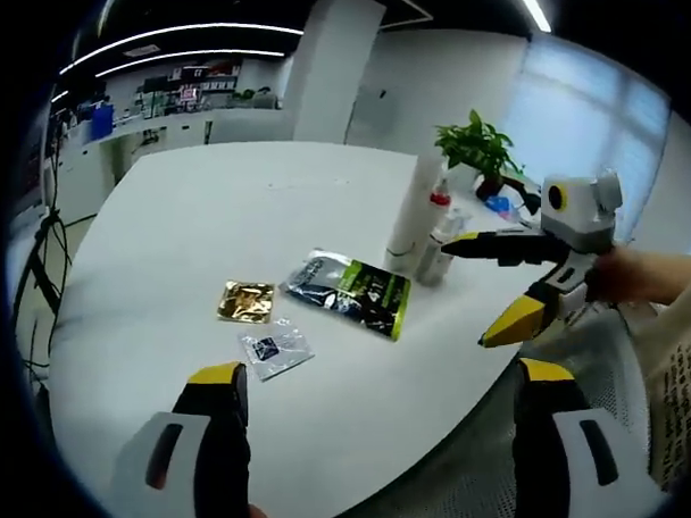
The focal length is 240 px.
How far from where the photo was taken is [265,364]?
21.3 centimetres

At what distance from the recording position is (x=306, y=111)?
2376mm

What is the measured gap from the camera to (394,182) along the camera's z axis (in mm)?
793

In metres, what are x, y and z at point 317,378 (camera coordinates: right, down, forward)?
(-0.030, 0.116, 0.214)

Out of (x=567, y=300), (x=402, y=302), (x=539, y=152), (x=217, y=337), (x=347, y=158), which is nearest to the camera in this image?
(x=567, y=300)

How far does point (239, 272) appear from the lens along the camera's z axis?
30.9 cm

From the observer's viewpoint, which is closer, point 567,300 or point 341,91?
point 567,300

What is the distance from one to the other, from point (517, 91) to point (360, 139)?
2239 millimetres

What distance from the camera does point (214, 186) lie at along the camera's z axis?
0.51 metres

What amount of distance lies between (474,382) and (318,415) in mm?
184

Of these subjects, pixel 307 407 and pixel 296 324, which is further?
pixel 296 324

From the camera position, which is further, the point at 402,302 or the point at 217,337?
the point at 402,302

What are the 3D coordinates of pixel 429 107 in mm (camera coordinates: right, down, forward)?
(903, -1755, 2235)

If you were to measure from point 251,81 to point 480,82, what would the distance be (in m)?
5.44

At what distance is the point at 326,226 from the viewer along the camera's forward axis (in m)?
0.45

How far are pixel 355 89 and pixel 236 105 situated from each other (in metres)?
2.06

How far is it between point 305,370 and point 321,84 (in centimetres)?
288.8

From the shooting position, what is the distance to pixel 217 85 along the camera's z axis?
4.22m

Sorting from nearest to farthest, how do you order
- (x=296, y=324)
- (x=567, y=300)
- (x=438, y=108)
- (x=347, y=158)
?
1. (x=567, y=300)
2. (x=296, y=324)
3. (x=347, y=158)
4. (x=438, y=108)

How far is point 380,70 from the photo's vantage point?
8.452 feet

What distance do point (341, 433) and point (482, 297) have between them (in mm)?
325

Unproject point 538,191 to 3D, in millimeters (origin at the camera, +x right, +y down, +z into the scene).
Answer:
(1311, -484, 1216)

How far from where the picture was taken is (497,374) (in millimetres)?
238
